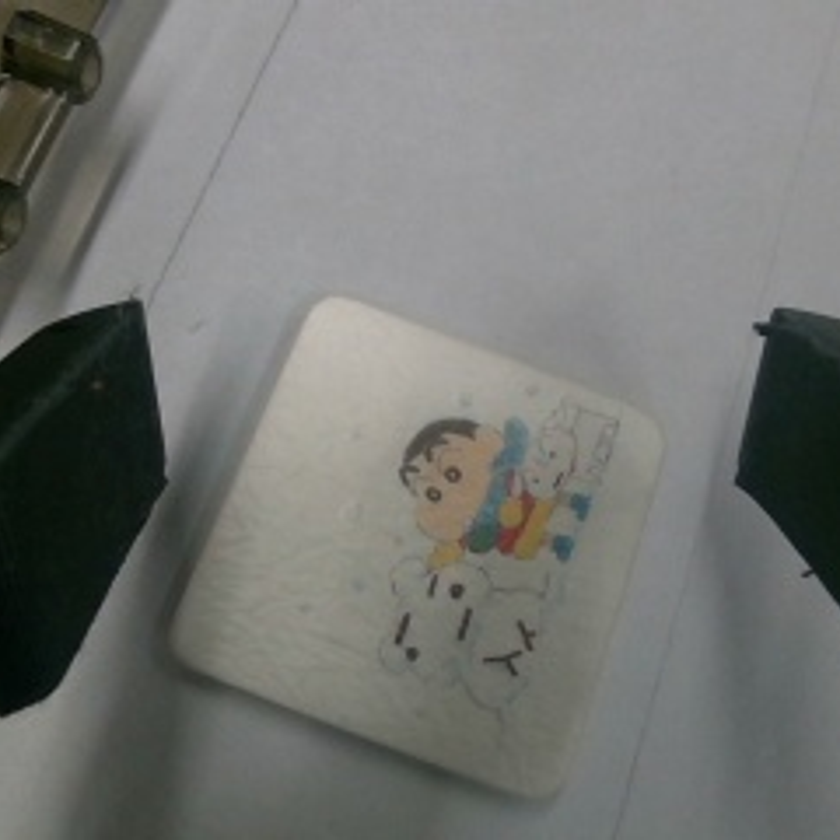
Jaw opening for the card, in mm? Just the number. 58
